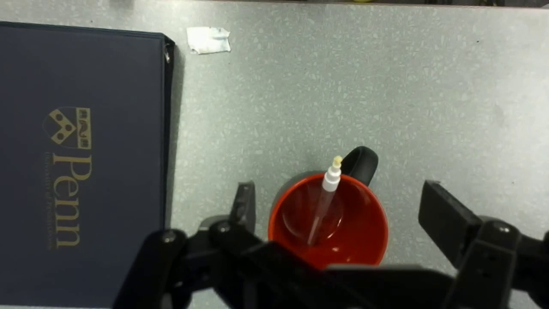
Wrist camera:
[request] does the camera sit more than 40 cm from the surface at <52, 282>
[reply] no
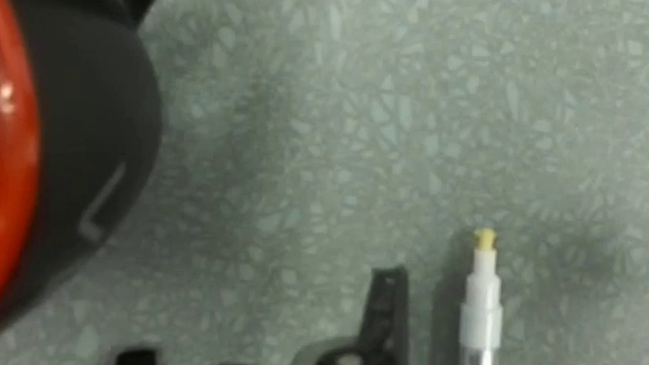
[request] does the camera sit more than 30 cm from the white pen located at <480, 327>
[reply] no
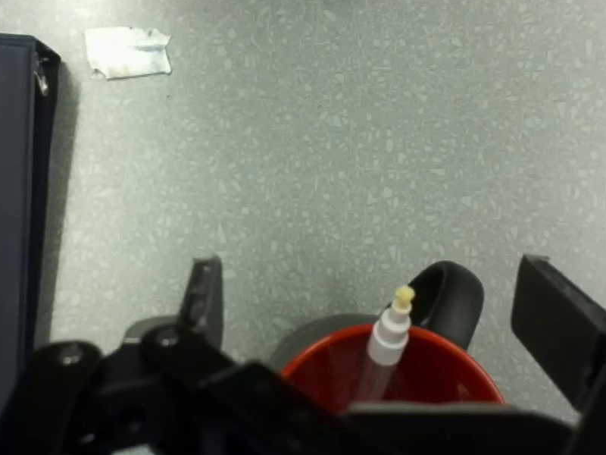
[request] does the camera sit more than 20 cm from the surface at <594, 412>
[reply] no
